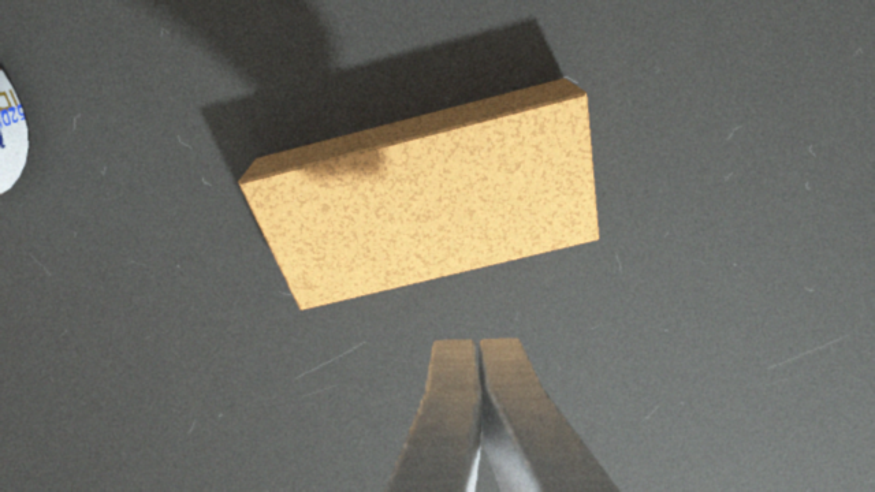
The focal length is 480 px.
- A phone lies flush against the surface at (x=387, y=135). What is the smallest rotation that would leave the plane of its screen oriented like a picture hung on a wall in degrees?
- 0 degrees
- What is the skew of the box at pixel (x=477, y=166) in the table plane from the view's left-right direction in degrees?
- 14 degrees
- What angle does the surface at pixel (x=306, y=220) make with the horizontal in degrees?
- 0 degrees
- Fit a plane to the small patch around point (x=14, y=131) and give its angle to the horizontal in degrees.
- 90 degrees
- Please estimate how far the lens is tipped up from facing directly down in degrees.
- 30 degrees
